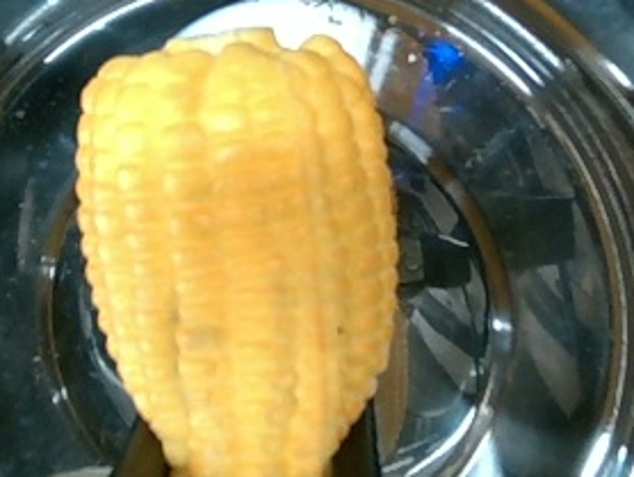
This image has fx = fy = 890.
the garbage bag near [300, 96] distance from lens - not visible
distance the corn near [238, 254] to the spot at pixel [516, 179] - 0.120 metres
